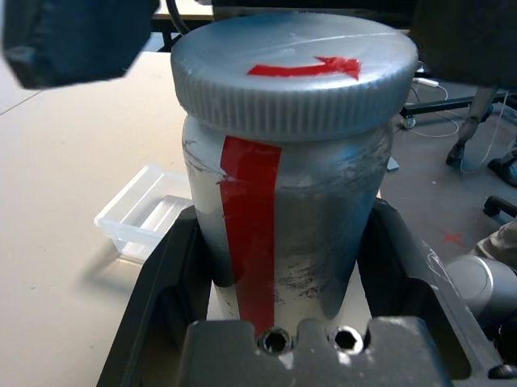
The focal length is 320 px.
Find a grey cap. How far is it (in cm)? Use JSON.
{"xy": [216, 60], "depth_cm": 6.9}
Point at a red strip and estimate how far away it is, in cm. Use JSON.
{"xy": [248, 161], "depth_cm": 7.2}
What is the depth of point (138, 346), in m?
0.072
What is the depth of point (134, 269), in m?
0.270
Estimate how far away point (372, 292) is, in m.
0.103
